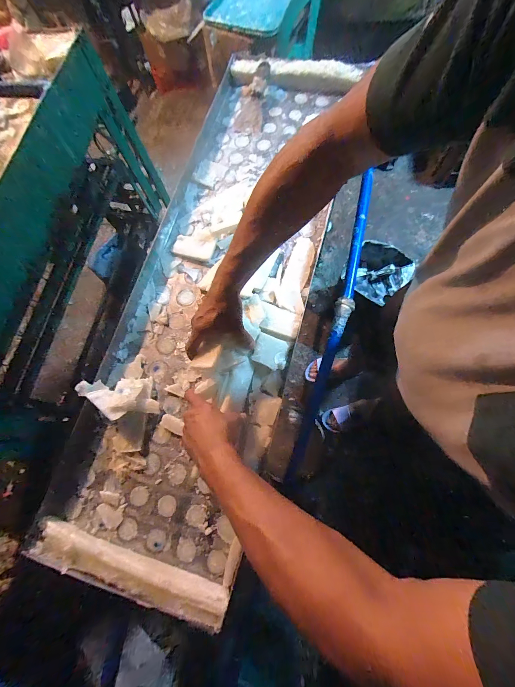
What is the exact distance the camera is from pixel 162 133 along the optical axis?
196.2cm

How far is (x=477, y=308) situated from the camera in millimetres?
241

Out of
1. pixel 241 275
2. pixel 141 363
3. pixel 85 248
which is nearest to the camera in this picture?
pixel 241 275

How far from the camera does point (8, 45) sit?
76.9cm

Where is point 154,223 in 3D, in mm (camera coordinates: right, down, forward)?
(-560, -652, 1528)

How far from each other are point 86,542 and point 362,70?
3.983ft

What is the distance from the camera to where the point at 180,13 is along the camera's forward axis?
1436 millimetres

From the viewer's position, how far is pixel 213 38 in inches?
47.50

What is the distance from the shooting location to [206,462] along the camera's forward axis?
0.369m

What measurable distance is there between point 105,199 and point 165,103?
1.128 m

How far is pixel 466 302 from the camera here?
25.5 centimetres

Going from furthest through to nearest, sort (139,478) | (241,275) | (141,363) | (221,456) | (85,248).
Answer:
(85,248) → (141,363) → (139,478) → (241,275) → (221,456)

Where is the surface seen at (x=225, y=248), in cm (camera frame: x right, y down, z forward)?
(-7.5, -22.2, 65.6)

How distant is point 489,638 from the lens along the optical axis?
0.533 ft

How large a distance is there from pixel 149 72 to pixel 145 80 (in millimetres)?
59

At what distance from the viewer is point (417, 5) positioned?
48.24 inches

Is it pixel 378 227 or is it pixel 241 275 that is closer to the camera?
pixel 241 275

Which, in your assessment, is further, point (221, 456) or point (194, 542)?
point (194, 542)

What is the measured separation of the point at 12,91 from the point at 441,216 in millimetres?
1855

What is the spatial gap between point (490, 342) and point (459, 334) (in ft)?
0.121

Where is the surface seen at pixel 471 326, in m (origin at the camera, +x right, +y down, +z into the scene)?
(0.187, -0.015, 0.246)

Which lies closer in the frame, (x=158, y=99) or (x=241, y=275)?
(x=241, y=275)

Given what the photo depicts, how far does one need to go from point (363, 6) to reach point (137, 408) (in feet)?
5.951
